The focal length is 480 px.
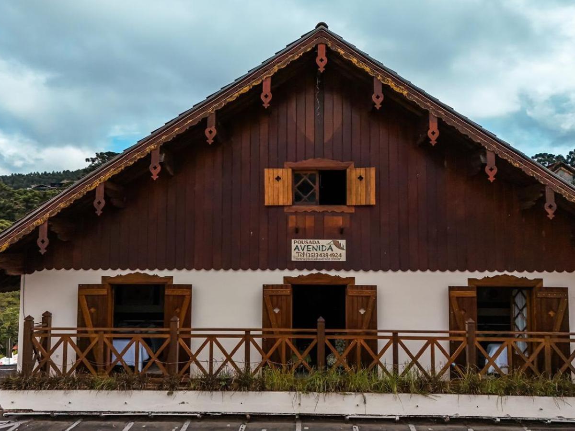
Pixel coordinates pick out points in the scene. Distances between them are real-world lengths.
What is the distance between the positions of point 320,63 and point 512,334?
20.1 ft

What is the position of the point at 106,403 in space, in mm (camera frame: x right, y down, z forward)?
(-3022, 3141, 7980)

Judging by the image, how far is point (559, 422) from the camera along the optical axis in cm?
782

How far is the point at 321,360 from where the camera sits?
8.14 meters

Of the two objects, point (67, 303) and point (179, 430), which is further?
point (67, 303)

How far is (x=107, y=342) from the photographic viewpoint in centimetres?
828

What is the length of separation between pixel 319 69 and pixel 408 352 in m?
5.30

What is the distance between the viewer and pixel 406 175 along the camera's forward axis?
30.1 ft

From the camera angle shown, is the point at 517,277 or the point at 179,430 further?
the point at 517,277

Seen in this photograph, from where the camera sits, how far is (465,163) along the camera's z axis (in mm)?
9141

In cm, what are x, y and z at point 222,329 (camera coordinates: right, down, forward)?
(-112, 196, 820)

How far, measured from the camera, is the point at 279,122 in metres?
9.37

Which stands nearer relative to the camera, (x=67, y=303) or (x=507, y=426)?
(x=507, y=426)

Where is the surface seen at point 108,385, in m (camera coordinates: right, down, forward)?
(-3.00, 2.85, 8.01)

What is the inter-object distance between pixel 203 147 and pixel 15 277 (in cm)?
483

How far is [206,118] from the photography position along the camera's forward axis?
28.5 feet

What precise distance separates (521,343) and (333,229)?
4.29m

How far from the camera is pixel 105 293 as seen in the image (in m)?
9.08

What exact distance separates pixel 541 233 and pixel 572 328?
184 cm

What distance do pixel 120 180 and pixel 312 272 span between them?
158 inches

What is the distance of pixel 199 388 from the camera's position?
26.1ft
